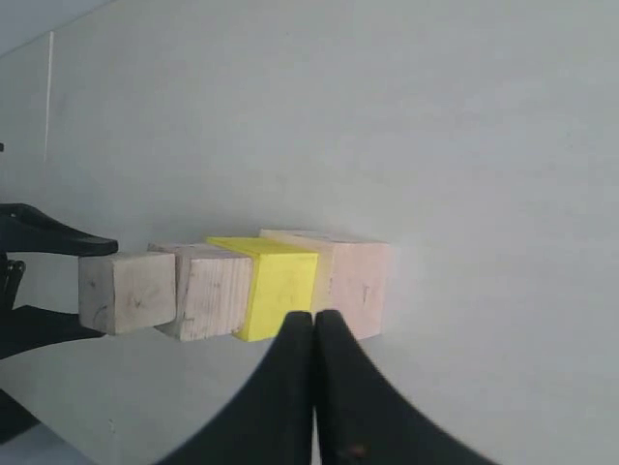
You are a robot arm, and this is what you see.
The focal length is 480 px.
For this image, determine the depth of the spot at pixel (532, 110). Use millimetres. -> I'd estimate 352 mm.
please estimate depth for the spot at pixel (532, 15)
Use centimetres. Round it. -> 36 cm from the camera.
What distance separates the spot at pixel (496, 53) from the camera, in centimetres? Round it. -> 37 cm from the camera.
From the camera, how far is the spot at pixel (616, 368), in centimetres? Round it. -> 31 cm.
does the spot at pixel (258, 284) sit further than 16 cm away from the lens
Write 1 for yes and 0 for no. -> 1
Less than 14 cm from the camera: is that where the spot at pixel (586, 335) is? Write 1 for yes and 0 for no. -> 0
